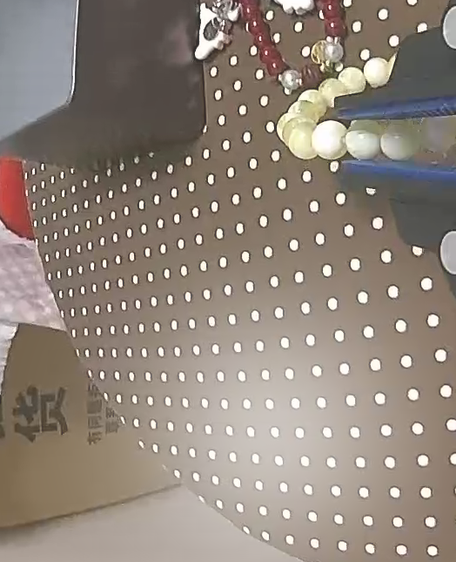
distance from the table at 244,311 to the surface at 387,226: 2.8 inches
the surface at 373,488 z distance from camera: 7.1 inches
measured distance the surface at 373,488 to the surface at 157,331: 4.9 inches
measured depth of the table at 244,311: 8.6 inches
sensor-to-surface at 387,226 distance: 6.9 inches
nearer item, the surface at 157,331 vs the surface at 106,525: The surface at 157,331
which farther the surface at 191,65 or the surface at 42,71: The surface at 42,71
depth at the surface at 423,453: 6.6 inches
